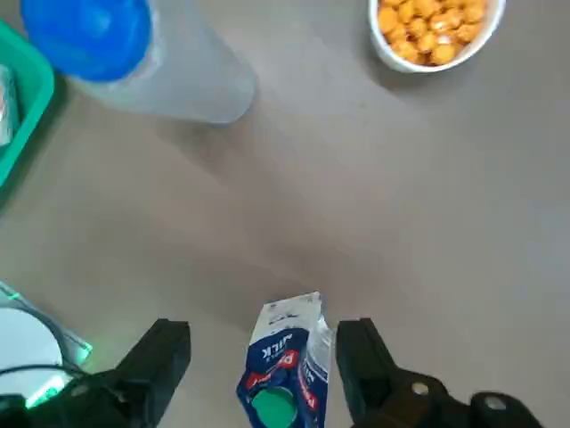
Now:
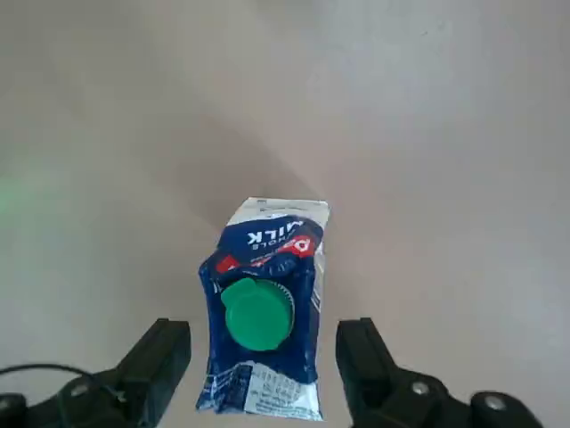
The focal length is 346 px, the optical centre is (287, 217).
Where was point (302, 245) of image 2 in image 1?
[288, 360]
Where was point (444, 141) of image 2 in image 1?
[383, 226]
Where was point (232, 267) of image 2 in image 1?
[255, 381]
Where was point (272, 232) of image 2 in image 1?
[276, 345]
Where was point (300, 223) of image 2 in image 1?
[290, 336]
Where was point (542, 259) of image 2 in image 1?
[492, 283]
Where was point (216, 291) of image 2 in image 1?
[248, 401]
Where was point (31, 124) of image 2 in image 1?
[107, 299]
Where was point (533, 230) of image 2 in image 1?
[474, 265]
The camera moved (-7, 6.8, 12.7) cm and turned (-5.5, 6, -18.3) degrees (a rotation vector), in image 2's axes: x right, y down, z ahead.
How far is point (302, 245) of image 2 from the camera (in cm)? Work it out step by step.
In image 1: (288, 360)
Lens distortion: small
Without the rotation = (288, 360) rotated by (5.5, -6, 18.3) degrees = (214, 312)
Shift in x = 214 − 302 = -88 px
Pixels from centre = 214 − 287 = -73 px
Depth = (focal length × move right − pixels from centre × move ahead) ÷ shift = (346 × (-7) − (-73) × 12.7) ÷ (-88) = (-2422 − (-927.1)) ÷ (-88) = -1494.9 ÷ (-88) = 17.0 cm
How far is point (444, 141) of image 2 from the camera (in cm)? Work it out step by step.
In image 1: (383, 226)
Lens distortion: small
Without the rotation = (383, 226) rotated by (5.5, -6, 18.3) degrees = (343, 217)
Shift in x = 343 − 444 = -101 px
Pixels from centre = 343 − 287 = 56 px
Depth = (focal length × move right − pixels from centre × move ahead) ÷ shift = (346 × (-7) − 56 × 12.7) ÷ (-101) = (-2422 − 711.2) ÷ (-101) = -3133.2 ÷ (-101) = 31.0 cm
